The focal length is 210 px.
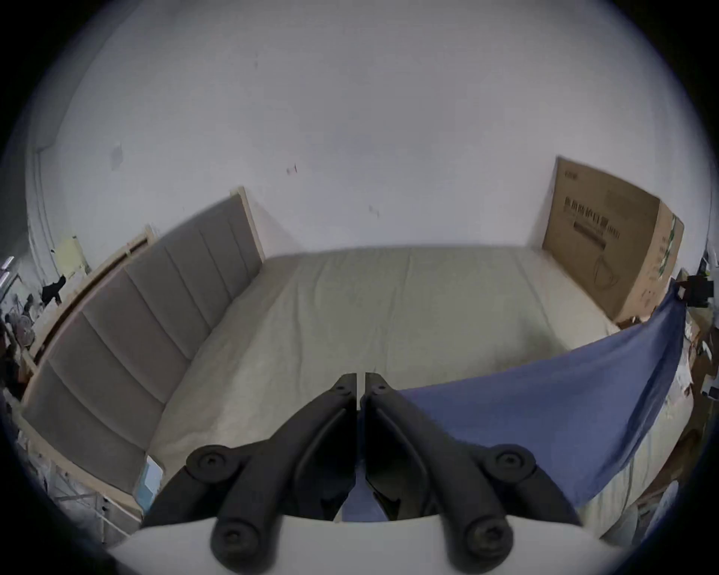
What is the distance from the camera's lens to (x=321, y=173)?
79.6 centimetres

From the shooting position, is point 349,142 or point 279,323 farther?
point 349,142

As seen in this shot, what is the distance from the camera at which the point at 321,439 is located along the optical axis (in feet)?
0.200

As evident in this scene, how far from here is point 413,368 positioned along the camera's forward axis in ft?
1.502

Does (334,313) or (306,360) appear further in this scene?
(334,313)

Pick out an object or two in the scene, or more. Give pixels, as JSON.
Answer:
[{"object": "padded headboard", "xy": [156, 303]}]

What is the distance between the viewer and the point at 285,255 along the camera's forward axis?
1016 millimetres

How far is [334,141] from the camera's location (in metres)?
0.714

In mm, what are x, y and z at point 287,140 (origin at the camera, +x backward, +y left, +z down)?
(-706, 299, -611)

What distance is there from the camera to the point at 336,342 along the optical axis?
0.543 metres

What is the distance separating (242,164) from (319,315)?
0.773m

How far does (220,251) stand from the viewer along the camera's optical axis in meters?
0.696

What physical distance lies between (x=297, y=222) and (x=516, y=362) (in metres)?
0.980

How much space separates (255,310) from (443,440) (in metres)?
0.745

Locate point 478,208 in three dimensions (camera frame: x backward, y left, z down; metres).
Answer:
(-0.823, -0.536, -0.362)

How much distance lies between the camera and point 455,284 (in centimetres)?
69.1

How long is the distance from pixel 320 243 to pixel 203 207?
0.683 m

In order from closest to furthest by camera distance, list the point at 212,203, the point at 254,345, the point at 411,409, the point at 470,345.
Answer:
1. the point at 411,409
2. the point at 470,345
3. the point at 254,345
4. the point at 212,203
